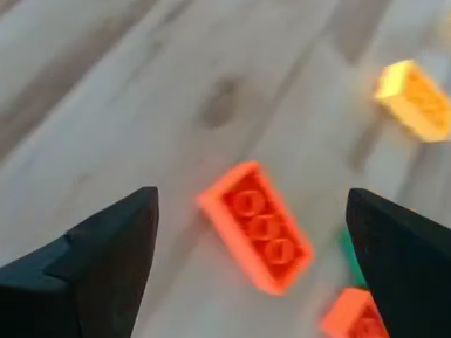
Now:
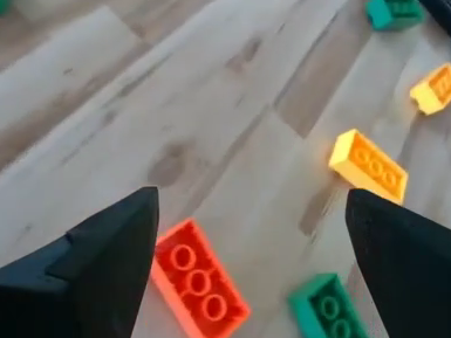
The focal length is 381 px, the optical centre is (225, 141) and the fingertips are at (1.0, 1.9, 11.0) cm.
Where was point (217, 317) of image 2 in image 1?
[283, 261]
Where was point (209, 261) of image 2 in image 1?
[271, 205]
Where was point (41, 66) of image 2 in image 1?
out of view
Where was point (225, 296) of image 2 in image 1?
[290, 240]
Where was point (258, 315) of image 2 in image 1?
[318, 255]
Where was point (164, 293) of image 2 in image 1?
[230, 241]
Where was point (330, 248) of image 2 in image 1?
[377, 183]
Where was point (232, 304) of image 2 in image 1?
[296, 247]
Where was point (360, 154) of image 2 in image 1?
[411, 87]
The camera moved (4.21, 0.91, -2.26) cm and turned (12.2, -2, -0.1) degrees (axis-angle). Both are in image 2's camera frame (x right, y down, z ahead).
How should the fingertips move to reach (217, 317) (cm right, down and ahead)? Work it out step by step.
Match in image 1: (283, 261)
Lens distortion: small
Without the rotation = (283, 261) rotated by (-12.2, 2, 0.1) degrees = (303, 359)
Disparity in x = 303 - 217 = 86 px
Pixels from centre = 303 - 225 = 78 px
Depth = (focal length * move right - pixels from centre * move ahead) / disparity = (381 * 4.21 - 78 * (-2.26)) / 86 = (1604.01 - (-176.28)) / 86 = 1780.29 / 86 = 20.7 cm
Right of the camera = (x - centre x) * depth / focal length = (217 - 225) * 20.7 / 381 = -0.4 cm
Down from the camera = (y - centre y) * depth / focal length = (317 - 141) * 20.7 / 381 = 9.6 cm
From the fingertips = (right, down, depth) - fingertips = (-0.4, 9.6, 20.7) - (1.0, 1.9, 11.0) = (-1.4, 7.7, 9.7) cm
Would closing now pinch that exact spot? no
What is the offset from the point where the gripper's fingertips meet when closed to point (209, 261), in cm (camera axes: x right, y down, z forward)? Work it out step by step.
Match in image 1: (271, 205)
Lens distortion: small
Without the rotation = (271, 205) rotated by (-12.2, 2, 0.1) degrees = (288, 294)
Disparity in x = 288 - 209 = 79 px
Pixels from centre = 288 - 225 = 63 px
Depth = (focal length * move right - pixels from centre * move ahead) / disparity = (381 * 4.21 - 63 * (-2.26)) / 79 = (1604.01 - (-142.38)) / 79 = 1746.39 / 79 = 22.1 cm
Right of the camera = (x - centre x) * depth / focal length = (209 - 225) * 22.1 / 381 = -0.9 cm
Down from the camera = (y - centre y) * depth / focal length = (261 - 141) * 22.1 / 381 = 7.0 cm
From the fingertips = (right, down, depth) - fingertips = (-0.9, 7.0, 22.1) - (1.0, 1.9, 11.0) = (-1.9, 5.1, 11.1) cm
Would closing now pinch that exact spot? no
